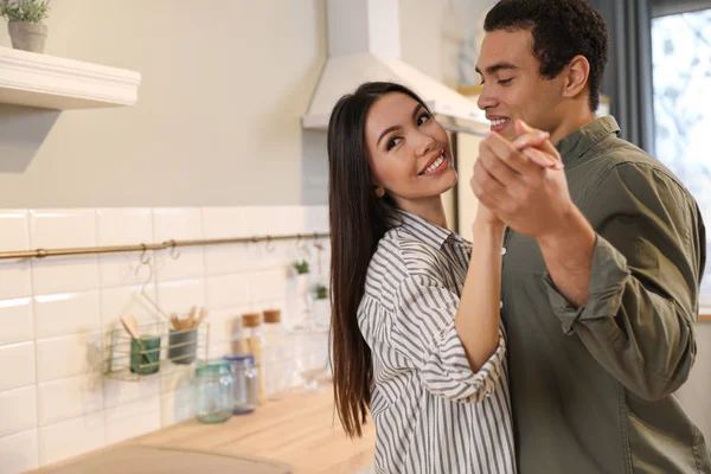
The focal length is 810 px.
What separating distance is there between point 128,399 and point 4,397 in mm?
367

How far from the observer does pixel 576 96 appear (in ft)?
4.10

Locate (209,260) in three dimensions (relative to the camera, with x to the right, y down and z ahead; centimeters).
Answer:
(-43, 7, 241)

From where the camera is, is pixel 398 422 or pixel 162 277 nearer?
pixel 398 422

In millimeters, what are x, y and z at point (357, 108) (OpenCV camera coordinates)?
(3, -209, 1313)

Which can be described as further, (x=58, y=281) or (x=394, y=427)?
(x=58, y=281)

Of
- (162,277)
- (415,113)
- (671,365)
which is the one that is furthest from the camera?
(162,277)

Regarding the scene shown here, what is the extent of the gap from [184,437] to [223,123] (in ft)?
3.09

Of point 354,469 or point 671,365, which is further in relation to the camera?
point 354,469

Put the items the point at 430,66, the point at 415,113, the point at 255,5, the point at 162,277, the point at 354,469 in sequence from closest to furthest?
the point at 415,113
the point at 354,469
the point at 162,277
the point at 255,5
the point at 430,66

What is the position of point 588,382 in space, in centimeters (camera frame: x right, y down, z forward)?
(31, 20, 109)

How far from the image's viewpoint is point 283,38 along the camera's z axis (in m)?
2.77

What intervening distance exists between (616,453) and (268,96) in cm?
188

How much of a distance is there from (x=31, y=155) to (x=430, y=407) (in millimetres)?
1233

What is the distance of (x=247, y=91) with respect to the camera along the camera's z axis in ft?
8.46

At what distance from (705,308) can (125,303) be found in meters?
1.99

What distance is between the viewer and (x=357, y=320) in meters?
1.27

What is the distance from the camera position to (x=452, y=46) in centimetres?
387

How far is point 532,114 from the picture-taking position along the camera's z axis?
124cm

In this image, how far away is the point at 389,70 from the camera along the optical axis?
281 centimetres

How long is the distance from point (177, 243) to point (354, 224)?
1124 mm

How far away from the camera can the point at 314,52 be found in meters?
2.94

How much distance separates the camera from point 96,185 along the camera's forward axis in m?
2.08
